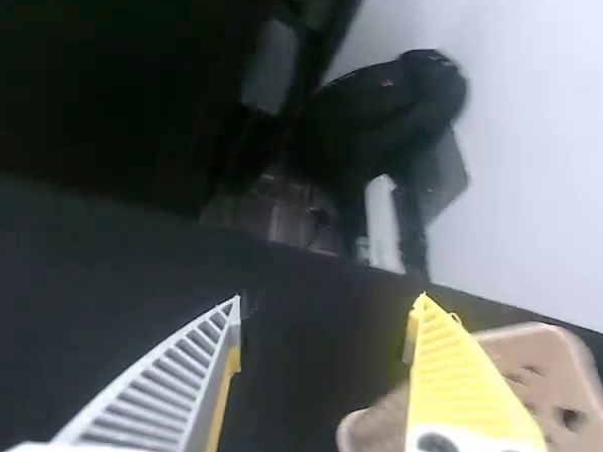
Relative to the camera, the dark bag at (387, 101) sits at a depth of 96.0 centimetres.
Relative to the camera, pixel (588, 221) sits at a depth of 66.6 centimetres.
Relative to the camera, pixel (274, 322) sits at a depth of 33.7 centimetres.
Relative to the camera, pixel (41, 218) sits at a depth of 31.6 centimetres.
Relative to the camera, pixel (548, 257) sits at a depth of 71.7 centimetres.
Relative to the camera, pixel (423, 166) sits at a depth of 102.2 centimetres.
